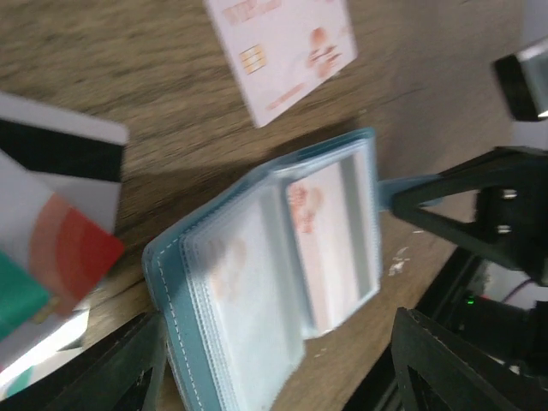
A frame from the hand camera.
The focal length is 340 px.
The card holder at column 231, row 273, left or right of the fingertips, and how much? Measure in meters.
Approximately 0.018 m to the left.
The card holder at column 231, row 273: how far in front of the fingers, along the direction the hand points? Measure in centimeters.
3.1 cm in the pointing direction.
